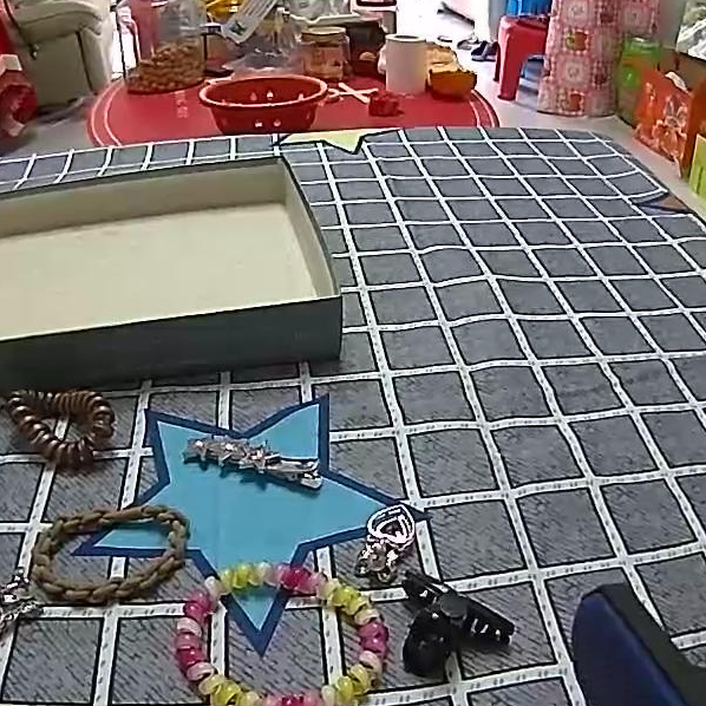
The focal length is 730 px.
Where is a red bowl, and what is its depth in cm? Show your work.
Location: (233, 110)
Edge pixels: (204, 103), (319, 103)
Span in pixels = 319 - 204 = 115 px
Physical span ≈ 15.5 cm
Depth = focal length * physical span / span in pixels = 730 * 15.5 / 115 = 98.4 cm
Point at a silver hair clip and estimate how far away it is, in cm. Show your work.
Location: (207, 451)
Edge pixels: (187, 444), (320, 474)
Span in pixels = sqrt((320 - 187)^2 + (474 - 444)^2) = 136 px
Physical span ≈ 6.0 cm
Depth = focal length * physical span / span in pixels = 730 * 6.0 / 136 = 32.2 cm
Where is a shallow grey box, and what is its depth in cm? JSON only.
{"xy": [180, 269], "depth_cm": 45.1}
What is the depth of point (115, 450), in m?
0.33
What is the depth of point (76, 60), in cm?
246.1
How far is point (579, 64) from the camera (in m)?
2.32
